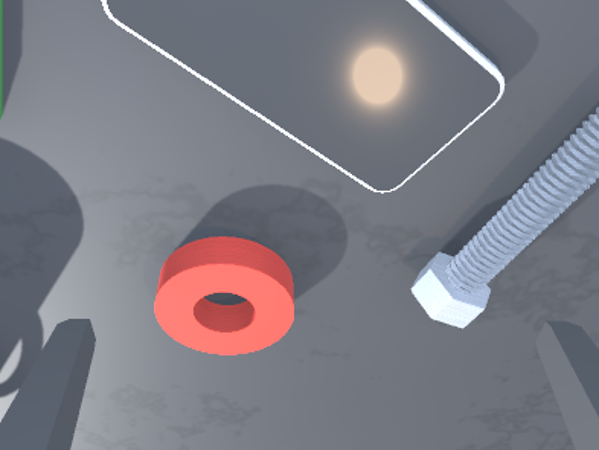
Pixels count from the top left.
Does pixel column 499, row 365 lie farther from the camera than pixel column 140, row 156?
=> yep
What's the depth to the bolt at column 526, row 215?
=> 0.255 m
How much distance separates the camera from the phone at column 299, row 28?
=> 0.210 m
